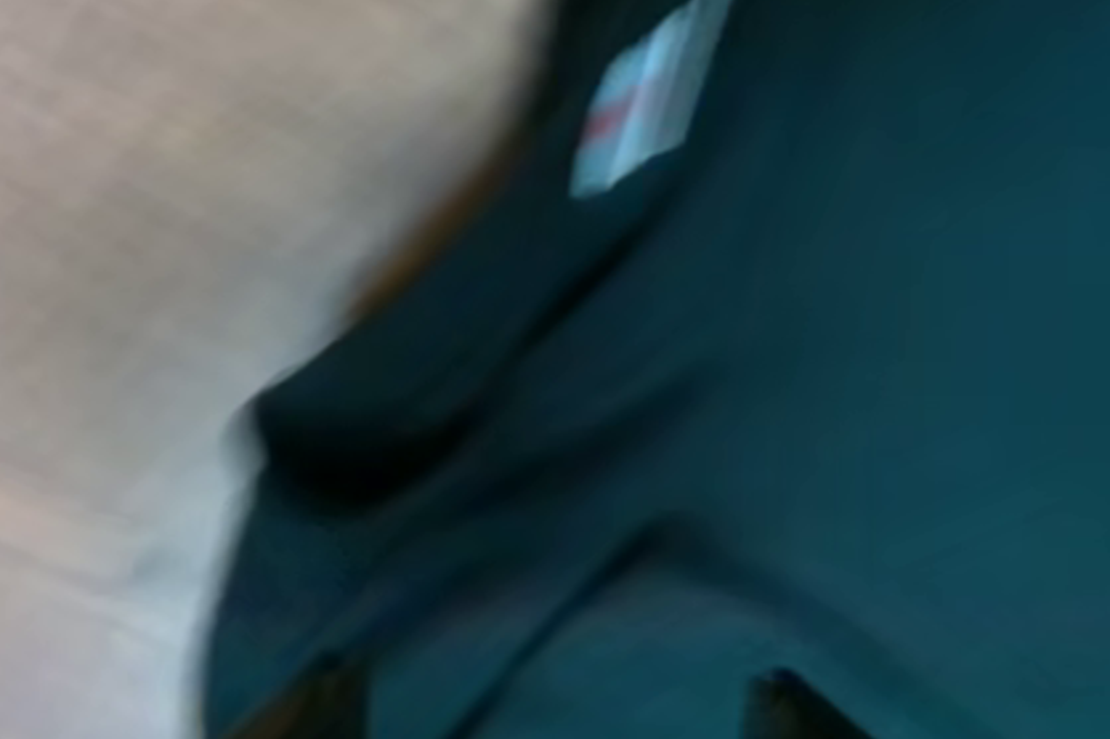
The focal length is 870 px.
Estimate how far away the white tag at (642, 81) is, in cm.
16.3
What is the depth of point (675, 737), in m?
0.217
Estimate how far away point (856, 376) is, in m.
0.179
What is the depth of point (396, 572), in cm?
20.4
